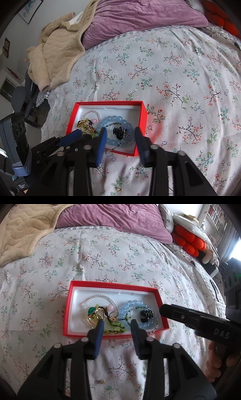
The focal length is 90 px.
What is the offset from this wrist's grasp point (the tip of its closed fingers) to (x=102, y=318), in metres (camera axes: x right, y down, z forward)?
(-0.022, -0.004, 0.014)

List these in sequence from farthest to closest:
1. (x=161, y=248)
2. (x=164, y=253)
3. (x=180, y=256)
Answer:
(x=180, y=256)
(x=161, y=248)
(x=164, y=253)

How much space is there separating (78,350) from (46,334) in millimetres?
125

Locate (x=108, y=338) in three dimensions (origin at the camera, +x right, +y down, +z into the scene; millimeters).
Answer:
(-13, 57, 127)

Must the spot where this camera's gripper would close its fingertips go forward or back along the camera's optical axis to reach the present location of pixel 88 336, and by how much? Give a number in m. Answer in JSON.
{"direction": "back", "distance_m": 0.049}

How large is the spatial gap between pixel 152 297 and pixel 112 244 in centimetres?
22.2

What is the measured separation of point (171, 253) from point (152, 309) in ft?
1.392

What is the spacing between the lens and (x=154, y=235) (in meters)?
0.489

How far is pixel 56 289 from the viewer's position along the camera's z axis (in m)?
0.181

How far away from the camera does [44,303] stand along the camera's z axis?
158 millimetres

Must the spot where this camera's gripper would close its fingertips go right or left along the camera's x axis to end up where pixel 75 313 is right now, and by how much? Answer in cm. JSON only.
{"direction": "left", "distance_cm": 6.7}

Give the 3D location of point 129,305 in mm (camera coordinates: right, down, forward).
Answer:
(23, 11, 170)

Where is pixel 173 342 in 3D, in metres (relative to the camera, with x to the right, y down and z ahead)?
(0.143, 0.111, 0.183)

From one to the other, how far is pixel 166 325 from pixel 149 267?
0.754 ft

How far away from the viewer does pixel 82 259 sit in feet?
0.789

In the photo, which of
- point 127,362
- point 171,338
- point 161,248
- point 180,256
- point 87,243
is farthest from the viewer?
point 180,256

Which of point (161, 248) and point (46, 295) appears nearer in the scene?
point (46, 295)

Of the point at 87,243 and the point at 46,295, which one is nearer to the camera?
the point at 46,295

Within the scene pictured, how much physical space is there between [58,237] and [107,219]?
11.56 inches

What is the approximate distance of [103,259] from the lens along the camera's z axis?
0.856 feet

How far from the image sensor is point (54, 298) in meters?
0.170

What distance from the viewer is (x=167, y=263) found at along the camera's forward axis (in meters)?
0.346

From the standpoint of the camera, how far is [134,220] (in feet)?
1.327

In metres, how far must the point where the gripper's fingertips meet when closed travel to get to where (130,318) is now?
0.037

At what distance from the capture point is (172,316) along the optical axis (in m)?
0.111

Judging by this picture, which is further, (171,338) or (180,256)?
(180,256)

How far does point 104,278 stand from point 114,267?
0.192 feet
